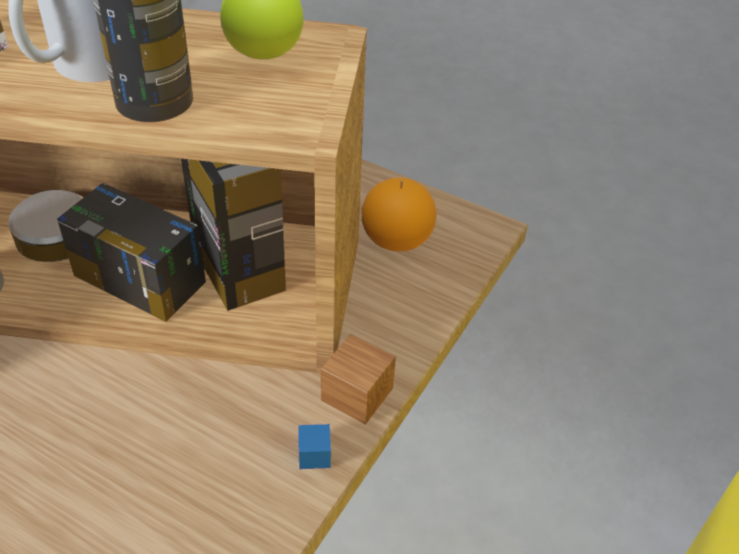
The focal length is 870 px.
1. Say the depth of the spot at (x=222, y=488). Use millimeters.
The depth is 766 millimeters.
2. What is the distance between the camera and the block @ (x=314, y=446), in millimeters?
Its depth is about 767 millimeters.
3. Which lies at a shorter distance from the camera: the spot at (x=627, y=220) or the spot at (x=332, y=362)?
Pretty sure it's the spot at (x=332, y=362).
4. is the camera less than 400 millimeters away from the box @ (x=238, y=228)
No
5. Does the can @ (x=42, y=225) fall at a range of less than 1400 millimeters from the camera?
Yes
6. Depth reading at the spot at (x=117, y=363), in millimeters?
Somewhere near 858 millimeters.
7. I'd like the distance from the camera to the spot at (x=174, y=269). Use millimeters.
Approximately 848 millimeters.
